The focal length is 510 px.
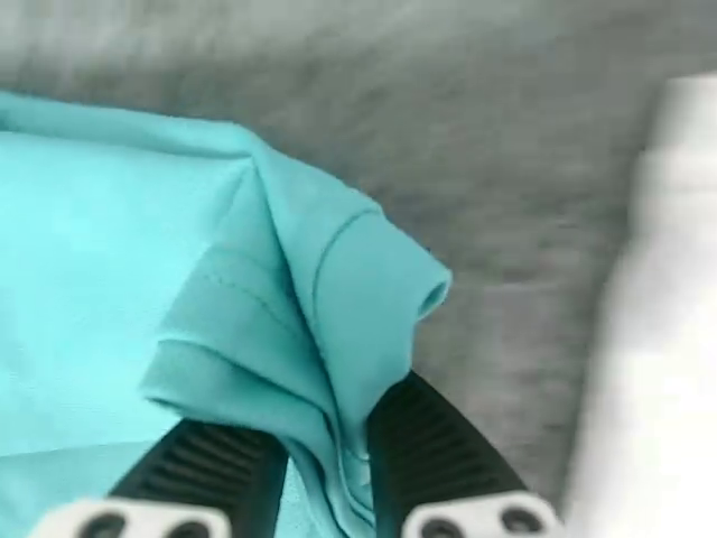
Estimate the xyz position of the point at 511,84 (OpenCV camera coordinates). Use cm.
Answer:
(4.1, -4.7, 13.3)

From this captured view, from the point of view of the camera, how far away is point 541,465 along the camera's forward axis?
186 millimetres

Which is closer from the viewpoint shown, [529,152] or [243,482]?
[243,482]

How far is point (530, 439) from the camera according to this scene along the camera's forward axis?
0.181 metres

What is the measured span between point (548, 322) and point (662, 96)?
71 millimetres

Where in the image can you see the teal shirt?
(101, 246)

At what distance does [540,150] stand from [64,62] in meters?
0.130

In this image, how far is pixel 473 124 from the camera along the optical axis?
0.451 ft

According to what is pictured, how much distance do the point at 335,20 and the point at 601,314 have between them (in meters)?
0.117

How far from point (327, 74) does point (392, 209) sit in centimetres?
4.1

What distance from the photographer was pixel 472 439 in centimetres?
9.3

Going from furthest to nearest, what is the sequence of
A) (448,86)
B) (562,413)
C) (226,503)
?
(562,413) → (448,86) → (226,503)

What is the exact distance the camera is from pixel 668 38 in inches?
5.02

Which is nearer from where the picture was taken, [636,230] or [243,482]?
[243,482]

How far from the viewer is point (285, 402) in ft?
0.343

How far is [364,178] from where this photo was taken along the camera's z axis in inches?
5.70

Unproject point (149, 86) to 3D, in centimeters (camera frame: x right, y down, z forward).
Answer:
(-5.5, -4.7, 13.7)

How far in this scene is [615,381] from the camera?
16.5 centimetres
